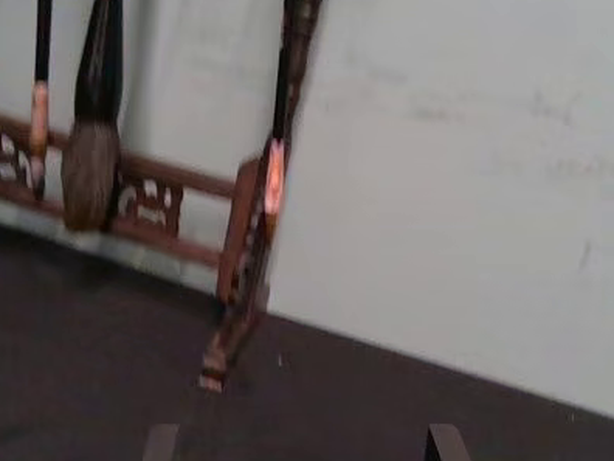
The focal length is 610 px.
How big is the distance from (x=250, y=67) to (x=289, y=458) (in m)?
0.229

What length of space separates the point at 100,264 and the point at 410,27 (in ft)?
0.869

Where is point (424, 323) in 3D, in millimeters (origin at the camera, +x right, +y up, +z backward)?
(76, -61, -404)

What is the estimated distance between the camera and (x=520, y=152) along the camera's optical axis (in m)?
0.355

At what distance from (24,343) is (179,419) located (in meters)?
0.105

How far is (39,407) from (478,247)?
0.265 metres

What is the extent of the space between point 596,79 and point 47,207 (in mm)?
324

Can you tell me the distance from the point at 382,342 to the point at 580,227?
5.64 inches

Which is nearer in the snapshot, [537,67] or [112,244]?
[537,67]

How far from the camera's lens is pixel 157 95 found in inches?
15.62

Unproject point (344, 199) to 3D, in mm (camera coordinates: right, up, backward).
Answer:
(24, 19, -389)

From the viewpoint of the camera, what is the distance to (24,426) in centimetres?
28.4

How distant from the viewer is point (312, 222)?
0.399 m

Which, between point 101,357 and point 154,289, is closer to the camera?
point 101,357

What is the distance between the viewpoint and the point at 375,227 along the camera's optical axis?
15.36 inches

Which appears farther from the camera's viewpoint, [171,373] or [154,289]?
[154,289]

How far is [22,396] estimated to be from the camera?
302 millimetres

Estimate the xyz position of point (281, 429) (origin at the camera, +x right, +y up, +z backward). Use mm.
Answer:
(-14, -106, -322)

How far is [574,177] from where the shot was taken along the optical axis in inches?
13.87

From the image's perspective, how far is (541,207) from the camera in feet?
1.187

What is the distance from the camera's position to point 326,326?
422 mm
